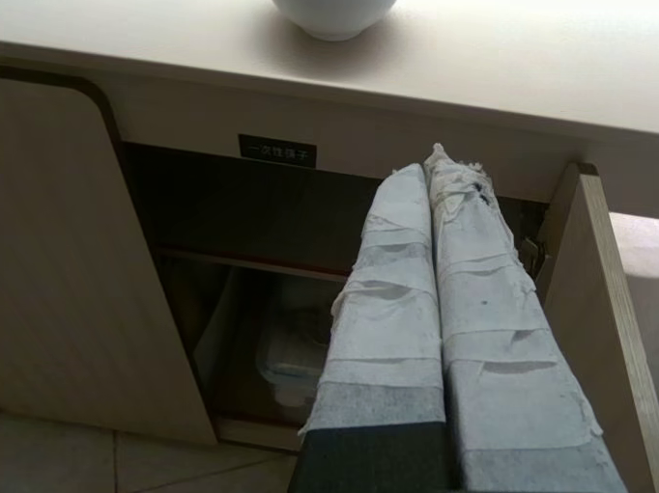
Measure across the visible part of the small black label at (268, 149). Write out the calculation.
Physical span ≈ 6.8 cm
Endpoints: (240, 145), (316, 157)
Span in pixels = √((316 - 240)² + (157 - 145)²) = 77 px
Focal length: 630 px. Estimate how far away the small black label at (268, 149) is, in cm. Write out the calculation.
Depth = focal length · physical span / span in pixels = 630 · 6.8 / 77 = 55.6 cm
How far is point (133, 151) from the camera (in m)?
0.63
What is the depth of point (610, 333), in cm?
41.5
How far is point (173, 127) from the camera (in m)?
0.54
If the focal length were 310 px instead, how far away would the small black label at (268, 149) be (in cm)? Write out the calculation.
Depth = focal length · physical span / span in pixels = 310 · 6.8 / 77 = 27.4 cm
